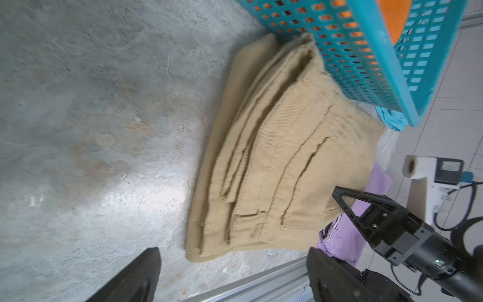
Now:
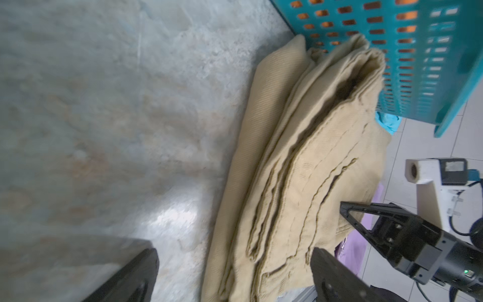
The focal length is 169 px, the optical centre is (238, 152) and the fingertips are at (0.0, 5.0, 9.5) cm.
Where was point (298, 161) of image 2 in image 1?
[262, 130]
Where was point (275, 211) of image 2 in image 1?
[244, 167]
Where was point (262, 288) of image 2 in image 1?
[234, 225]
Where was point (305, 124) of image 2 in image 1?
[265, 102]
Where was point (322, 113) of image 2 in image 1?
[279, 93]
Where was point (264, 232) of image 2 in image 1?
[235, 181]
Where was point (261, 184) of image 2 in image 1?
[230, 142]
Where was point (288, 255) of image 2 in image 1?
[260, 208]
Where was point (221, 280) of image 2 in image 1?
[200, 210]
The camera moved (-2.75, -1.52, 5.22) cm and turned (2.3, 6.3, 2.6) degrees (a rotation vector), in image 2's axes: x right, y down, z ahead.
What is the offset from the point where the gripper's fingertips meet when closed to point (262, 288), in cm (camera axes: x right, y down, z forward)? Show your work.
In image 1: (234, 225)
Lens distortion: small
Corrected for the turn = (234, 225) rotated by (-2.3, -6.3, -2.6) degrees = (219, 234)
Parallax in y = 234 - 288 = -54 px
Pixels from centre = 234 - 152 = 82 px
Depth = (focal length × move down - pixels from centre × move ahead) / parallax = (169 × (-1.52) - 82 × 5.22) / (-54) = (-256.88 - 428.04) / (-54) = -684.92 / (-54) = 12.7 cm
Right of the camera ≈ 1.8 cm
Down from the camera ≈ 9.6 cm
From the fingertips = (right, down, depth) - fingertips = (1.8, 9.6, 12.7) - (0.0, 5.0, 9.5) = (1.8, 4.6, 3.2) cm
Would closing now pinch that exact spot? no
